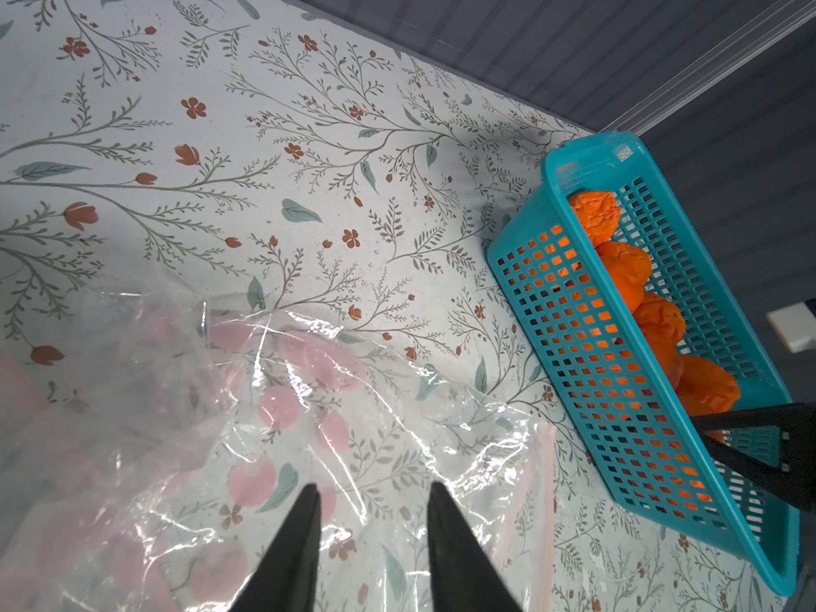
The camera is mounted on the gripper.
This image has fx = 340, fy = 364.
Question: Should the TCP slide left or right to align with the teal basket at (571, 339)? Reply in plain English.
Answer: Right for the teal basket at (571, 339).

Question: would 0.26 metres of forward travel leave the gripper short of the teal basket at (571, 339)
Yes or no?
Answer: No.

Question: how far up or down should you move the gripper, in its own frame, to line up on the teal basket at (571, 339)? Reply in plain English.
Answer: Shift 0.076 metres down.

